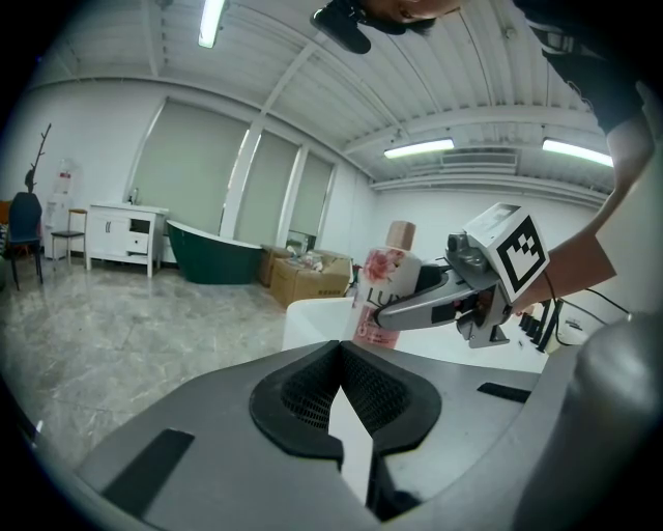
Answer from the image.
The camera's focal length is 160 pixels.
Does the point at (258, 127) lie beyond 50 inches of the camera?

yes

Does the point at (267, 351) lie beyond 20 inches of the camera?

yes

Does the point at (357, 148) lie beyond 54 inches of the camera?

yes

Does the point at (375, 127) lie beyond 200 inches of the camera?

no

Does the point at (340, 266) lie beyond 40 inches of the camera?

yes

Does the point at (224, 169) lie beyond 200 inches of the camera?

no

